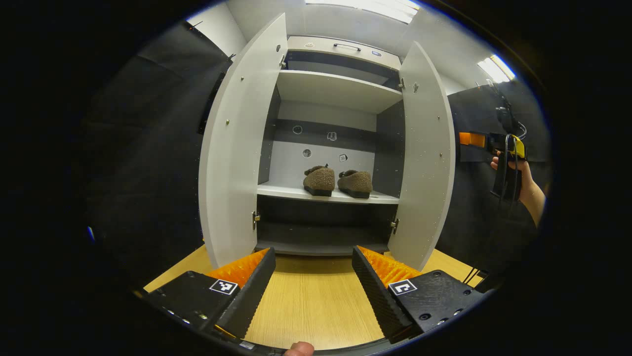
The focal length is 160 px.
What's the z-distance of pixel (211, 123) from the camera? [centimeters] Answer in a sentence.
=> Looking through the camera, pixel (211, 123) is about 15.6 cm away.
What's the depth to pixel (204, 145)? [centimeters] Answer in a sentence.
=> By my estimate, pixel (204, 145) is 15.7 cm from the camera.
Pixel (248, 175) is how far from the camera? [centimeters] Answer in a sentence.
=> The distance from the camera to pixel (248, 175) is 33.6 cm.
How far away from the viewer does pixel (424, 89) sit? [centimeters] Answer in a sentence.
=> Along the camera's viewing axis, pixel (424, 89) is 32.2 cm out.
